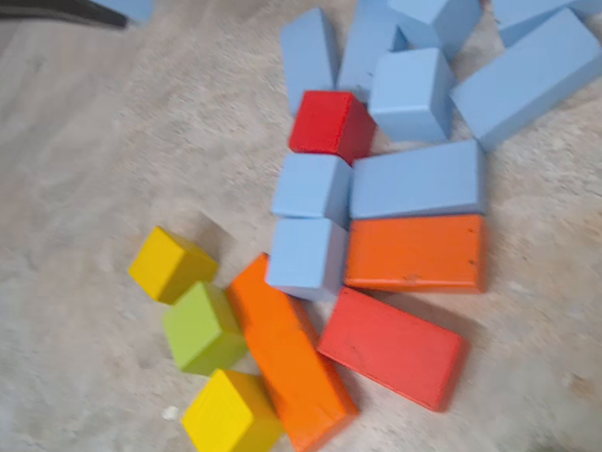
Prompt: distance from camera to the point at (523,398)? Tell me briefly.
Response: 19.7 cm.

Prompt: Report the point-to-point distance between the point at (80,94) and the point at (335,428). Tell me briefly.
Response: My estimate is 35.6 cm.

Prompt: If you measured straight from the point at (55,5) to the point at (523,398) with a ruler, what would you get? Tell me briefly.
Response: Looks like 25.3 cm.

Prompt: How much distance separates the camera from the point at (55,5)? Tell me briefly.
Response: Around 24.3 cm.

Prompt: Find the depth of the point at (335,428). Tell me briefly.
Response: Estimated at 22.8 cm.

